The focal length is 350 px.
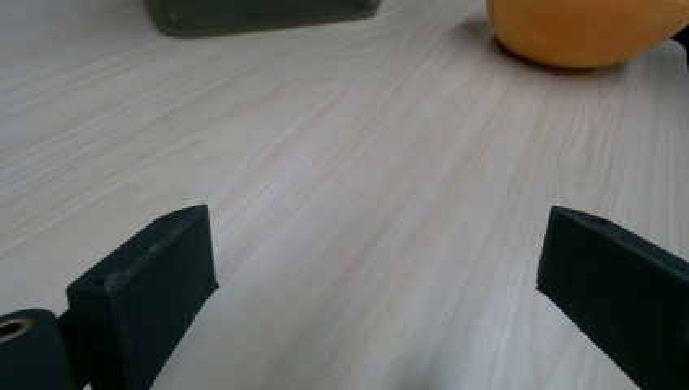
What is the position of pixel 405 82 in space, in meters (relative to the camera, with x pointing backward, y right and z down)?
(-0.255, 0.044, -0.082)

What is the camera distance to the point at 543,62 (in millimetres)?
288

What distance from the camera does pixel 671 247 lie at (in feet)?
0.587

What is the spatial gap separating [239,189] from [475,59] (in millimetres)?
227

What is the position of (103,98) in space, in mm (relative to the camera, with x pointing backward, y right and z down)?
(-208, -144, -58)

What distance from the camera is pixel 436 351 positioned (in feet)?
0.432

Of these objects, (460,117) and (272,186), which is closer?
(272,186)

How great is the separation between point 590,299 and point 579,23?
253 mm

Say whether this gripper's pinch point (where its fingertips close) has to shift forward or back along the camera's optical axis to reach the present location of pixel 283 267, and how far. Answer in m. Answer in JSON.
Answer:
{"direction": "forward", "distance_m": 0.035}

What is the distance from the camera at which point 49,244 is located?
0.143 metres

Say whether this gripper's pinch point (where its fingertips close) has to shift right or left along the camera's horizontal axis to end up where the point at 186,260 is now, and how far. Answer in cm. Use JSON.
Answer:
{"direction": "left", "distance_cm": 4.5}

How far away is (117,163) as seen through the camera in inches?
6.93

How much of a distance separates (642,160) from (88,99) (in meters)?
0.344

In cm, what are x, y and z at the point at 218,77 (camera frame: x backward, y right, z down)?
(-23.4, -8.4, -7.9)

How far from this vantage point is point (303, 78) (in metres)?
0.244

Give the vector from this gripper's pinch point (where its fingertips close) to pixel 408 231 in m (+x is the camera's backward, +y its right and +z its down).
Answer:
(-0.054, 0.021, 0.010)

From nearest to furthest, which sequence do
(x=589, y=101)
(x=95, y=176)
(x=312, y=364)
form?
(x=312, y=364)
(x=95, y=176)
(x=589, y=101)

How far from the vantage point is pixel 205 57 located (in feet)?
0.814

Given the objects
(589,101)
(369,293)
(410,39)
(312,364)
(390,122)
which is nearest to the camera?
(312,364)

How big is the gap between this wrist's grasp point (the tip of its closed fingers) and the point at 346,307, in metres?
0.046

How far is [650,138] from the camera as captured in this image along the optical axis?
0.243 meters

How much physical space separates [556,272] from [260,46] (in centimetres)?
25.5

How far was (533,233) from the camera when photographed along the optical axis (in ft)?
0.575

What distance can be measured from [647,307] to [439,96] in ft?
0.685

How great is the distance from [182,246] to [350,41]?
25.4 cm

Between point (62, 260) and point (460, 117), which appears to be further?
point (460, 117)

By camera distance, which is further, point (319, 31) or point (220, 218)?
point (319, 31)
